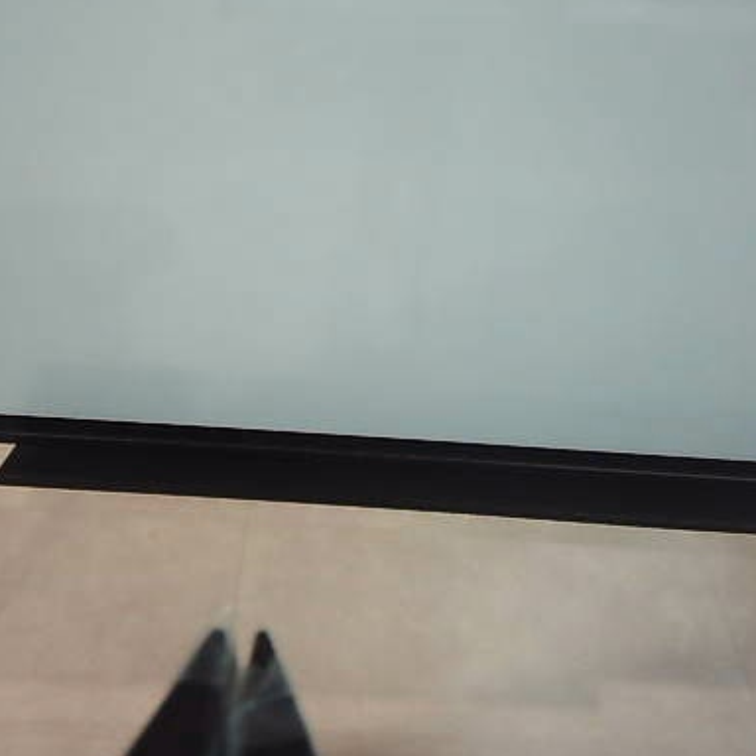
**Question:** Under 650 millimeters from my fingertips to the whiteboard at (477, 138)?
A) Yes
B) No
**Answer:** A) Yes

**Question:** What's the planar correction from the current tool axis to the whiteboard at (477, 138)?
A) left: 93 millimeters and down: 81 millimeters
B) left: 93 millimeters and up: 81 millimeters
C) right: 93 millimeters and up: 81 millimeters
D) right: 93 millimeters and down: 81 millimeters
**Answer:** D) right: 93 millimeters and down: 81 millimeters

